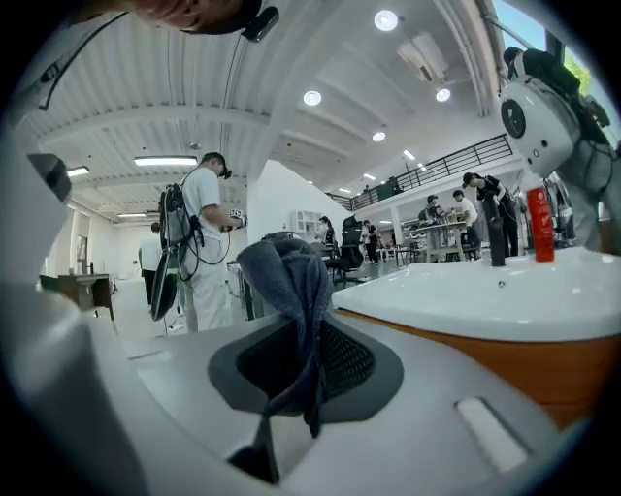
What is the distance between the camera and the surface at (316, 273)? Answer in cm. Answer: roughly 10.7 cm
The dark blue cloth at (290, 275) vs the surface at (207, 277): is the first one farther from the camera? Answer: no
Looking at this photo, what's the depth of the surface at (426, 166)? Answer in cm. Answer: roughly 453.6 cm
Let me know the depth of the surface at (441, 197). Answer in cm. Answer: roughly 439.6 cm
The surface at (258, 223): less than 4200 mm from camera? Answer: yes
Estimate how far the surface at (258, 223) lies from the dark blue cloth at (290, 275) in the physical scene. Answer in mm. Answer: roughly 3423 mm
